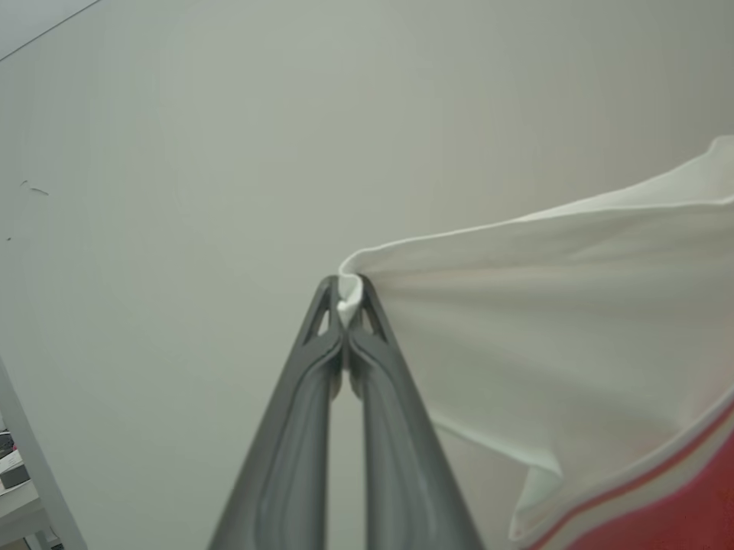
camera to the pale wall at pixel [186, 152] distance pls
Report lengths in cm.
Somewhere near 34.3cm.
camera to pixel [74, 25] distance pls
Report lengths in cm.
Somewhere near 33.8cm.
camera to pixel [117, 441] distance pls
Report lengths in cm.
Somewhere near 37.3cm.
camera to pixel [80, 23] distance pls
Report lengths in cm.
Somewhere near 33.7cm.
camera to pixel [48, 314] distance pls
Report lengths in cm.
Somewhere near 36.3cm.
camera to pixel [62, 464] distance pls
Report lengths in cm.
Somewhere near 39.0cm.
